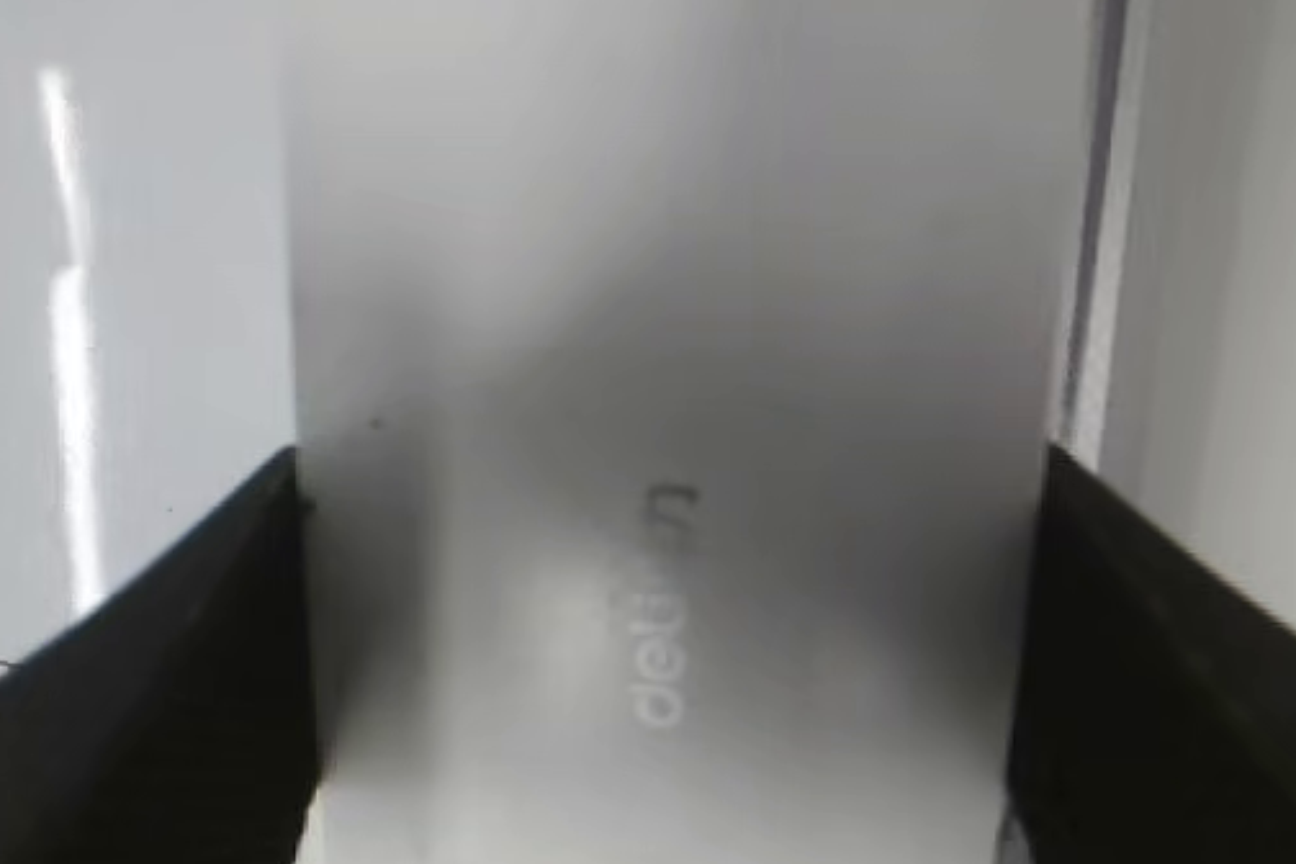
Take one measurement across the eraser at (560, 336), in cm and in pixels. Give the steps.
Actual size ≈ 6.3 cm
Endpoints: (296, 336), (1052, 338)
Apparent size = √((1052 - 296)² + (338 - 336)²) = 756 px
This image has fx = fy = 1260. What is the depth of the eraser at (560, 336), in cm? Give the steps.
Depth = focal length · actual size / apparent size = 1260 · 6.3 / 756 = 10.5 cm
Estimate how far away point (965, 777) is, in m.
0.11
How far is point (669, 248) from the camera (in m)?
0.10
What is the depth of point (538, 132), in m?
0.10
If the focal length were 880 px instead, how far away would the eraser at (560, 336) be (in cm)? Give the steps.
Depth = focal length · actual size / apparent size = 880 · 6.3 / 756 = 7.3 cm
